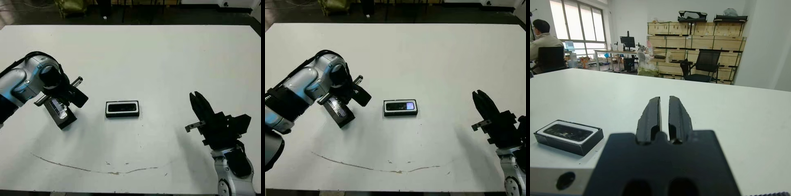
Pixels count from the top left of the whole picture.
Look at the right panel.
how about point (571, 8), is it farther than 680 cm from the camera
no
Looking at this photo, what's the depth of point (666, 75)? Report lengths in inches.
104.4
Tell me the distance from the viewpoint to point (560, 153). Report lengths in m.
0.193
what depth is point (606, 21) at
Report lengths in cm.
420.8
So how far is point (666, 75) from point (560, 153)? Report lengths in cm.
256.9
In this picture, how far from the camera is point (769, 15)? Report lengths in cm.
182.0
